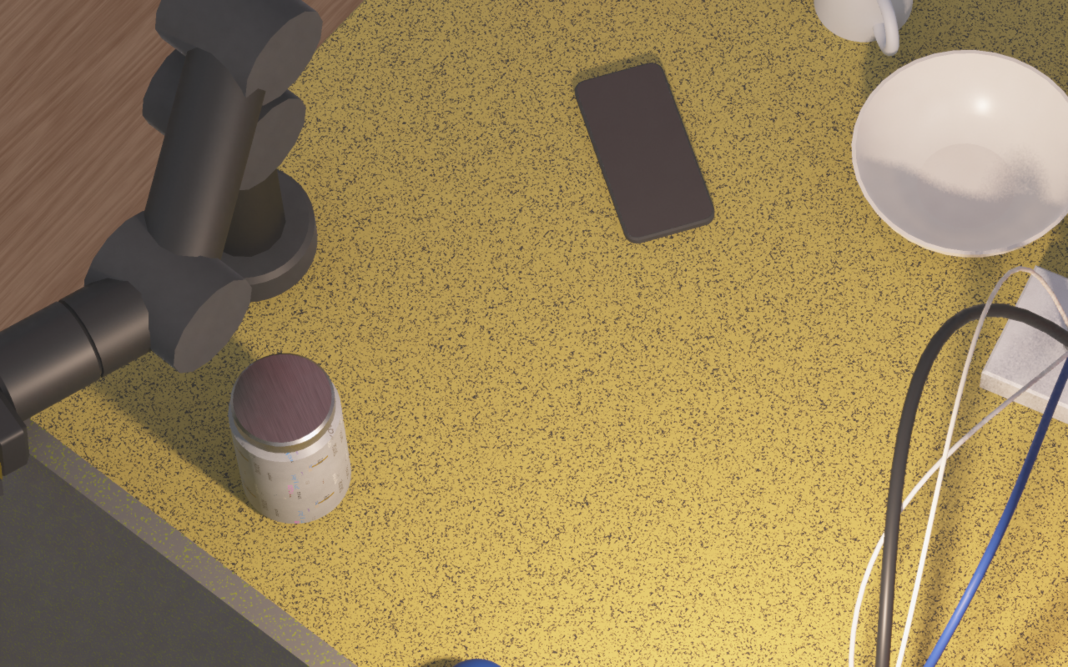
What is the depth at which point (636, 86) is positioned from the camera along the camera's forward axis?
10.465 ft

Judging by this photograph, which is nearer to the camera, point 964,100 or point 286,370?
point 286,370

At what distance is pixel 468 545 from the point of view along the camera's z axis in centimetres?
302.6

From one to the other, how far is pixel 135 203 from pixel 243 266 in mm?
1076

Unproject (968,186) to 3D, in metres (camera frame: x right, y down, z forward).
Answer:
(0.325, -0.110, 3.146)

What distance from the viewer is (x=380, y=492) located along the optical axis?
3.048 meters

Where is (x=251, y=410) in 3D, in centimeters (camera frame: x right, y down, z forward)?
(-19.7, 5.4, 293.7)

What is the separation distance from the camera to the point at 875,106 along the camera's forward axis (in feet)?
10.271

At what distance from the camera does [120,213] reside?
163.43 inches

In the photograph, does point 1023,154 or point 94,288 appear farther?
point 1023,154

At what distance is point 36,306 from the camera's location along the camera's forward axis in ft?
13.470

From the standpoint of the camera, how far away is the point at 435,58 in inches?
126.62

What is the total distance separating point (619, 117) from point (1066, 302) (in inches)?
14.52

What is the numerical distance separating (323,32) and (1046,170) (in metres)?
1.268

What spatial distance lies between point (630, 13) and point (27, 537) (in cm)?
62.1

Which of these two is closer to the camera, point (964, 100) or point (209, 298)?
point (209, 298)

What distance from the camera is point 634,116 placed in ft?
10.426
